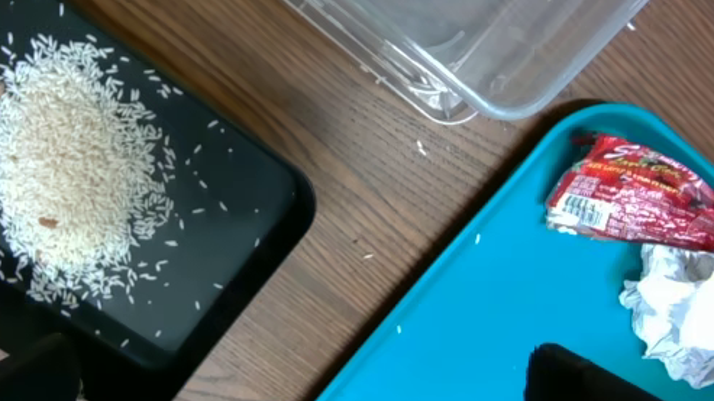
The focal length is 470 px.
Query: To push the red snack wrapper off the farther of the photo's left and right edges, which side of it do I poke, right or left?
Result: right
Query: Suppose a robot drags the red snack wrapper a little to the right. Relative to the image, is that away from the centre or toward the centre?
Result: away from the centre
